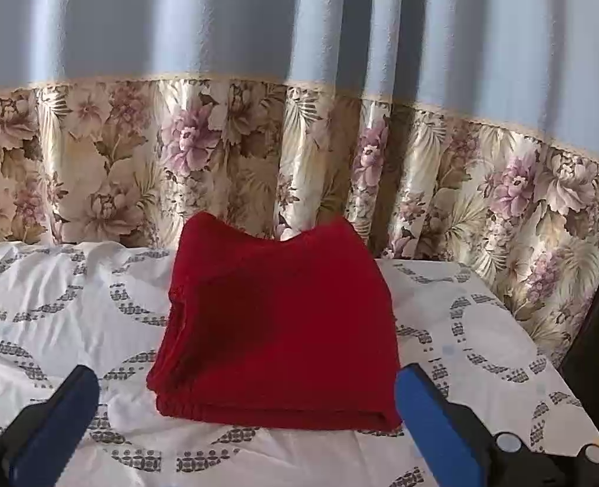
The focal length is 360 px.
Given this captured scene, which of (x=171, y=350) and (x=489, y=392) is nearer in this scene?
(x=171, y=350)

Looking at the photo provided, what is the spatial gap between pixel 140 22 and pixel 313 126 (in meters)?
0.339

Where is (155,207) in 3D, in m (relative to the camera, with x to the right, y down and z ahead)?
(-0.262, -0.068, 0.624)

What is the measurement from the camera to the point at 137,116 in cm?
56.7

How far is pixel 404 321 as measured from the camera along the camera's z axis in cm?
42.8

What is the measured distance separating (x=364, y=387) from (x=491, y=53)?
0.641 metres

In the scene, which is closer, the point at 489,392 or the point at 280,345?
the point at 280,345

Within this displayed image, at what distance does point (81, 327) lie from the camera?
0.326m

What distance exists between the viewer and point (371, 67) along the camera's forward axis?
1.757 ft

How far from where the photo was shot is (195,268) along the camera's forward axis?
323 mm

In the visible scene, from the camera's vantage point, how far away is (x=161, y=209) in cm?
60.4

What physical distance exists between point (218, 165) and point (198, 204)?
0.071 m

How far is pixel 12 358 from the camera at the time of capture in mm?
262

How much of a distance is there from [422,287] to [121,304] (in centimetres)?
40.7

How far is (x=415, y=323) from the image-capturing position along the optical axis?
427 mm

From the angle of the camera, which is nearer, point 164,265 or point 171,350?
point 171,350

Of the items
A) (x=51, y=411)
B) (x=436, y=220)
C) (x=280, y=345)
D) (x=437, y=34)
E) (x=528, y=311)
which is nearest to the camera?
(x=51, y=411)

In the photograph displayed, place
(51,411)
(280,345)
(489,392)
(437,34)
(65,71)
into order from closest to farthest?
(51,411)
(280,345)
(489,392)
(65,71)
(437,34)

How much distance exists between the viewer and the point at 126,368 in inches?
11.55

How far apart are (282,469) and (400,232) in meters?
0.513

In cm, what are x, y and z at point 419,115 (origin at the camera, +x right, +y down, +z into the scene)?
(21.4, -22.3, 58.3)

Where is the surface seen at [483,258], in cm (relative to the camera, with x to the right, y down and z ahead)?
(34.3, 2.3, 60.8)

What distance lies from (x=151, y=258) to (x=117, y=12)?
1.342 ft
